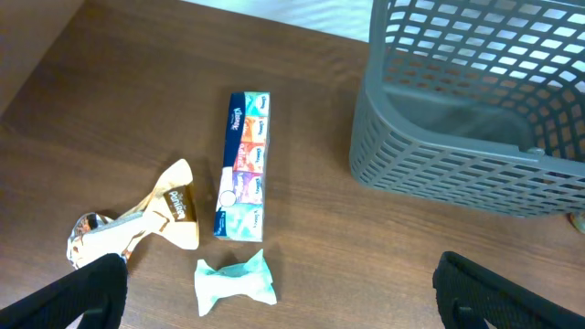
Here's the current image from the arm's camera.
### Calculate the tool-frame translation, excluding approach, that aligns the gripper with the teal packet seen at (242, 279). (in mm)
74 mm to the left and 268 mm down.

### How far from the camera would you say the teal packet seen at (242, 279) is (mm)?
433 mm.

